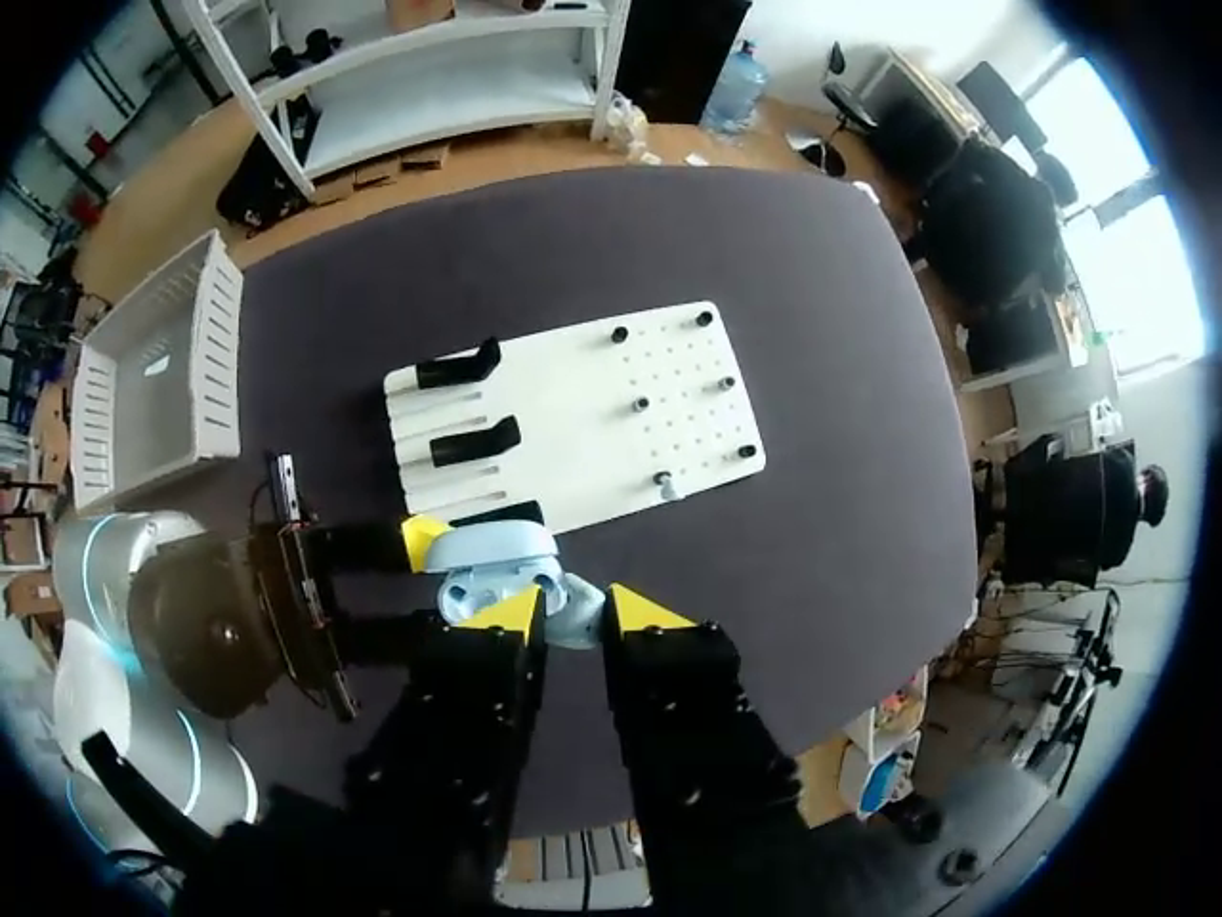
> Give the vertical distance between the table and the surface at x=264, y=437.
0.0 inches.
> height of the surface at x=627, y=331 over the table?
0.7 inches.
